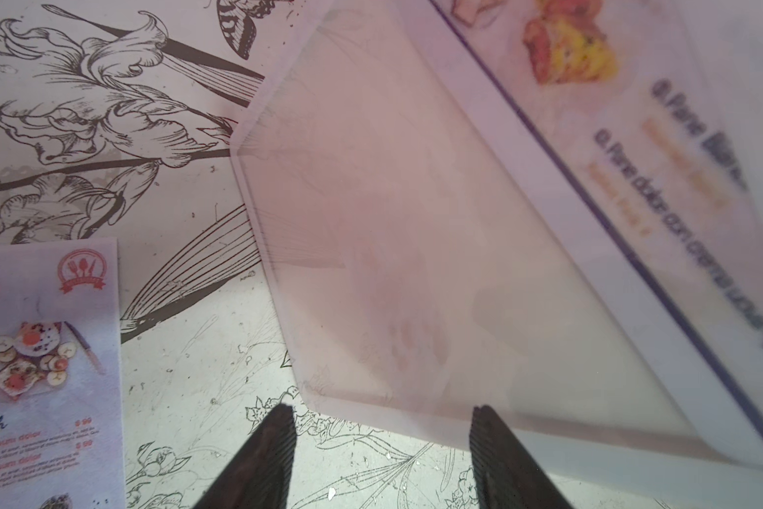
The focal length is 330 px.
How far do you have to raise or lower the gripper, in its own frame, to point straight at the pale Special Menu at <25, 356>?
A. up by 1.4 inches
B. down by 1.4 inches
B
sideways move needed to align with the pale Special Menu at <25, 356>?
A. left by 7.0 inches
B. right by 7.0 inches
A
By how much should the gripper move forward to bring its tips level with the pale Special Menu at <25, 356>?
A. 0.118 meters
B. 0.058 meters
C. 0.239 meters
B
